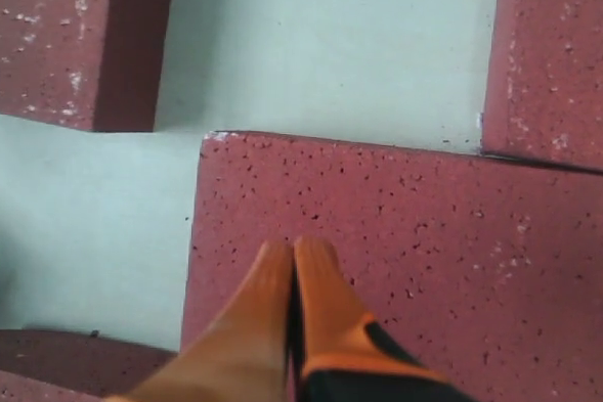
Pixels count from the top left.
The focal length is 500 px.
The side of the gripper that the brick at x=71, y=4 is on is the left.
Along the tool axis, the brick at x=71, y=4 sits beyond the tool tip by 130 millimeters.
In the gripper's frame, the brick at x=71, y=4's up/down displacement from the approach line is 51 millimeters up.
